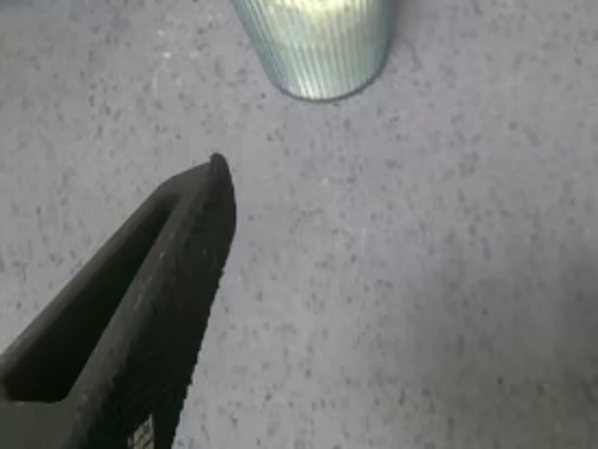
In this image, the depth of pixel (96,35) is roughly 43.7 cm.
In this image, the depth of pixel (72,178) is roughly 39.7 cm.
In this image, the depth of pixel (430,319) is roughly 32.9 cm.
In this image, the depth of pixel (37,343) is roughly 8.7 cm.
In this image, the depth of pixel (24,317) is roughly 36.5 cm.
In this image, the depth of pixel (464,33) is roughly 39.5 cm.
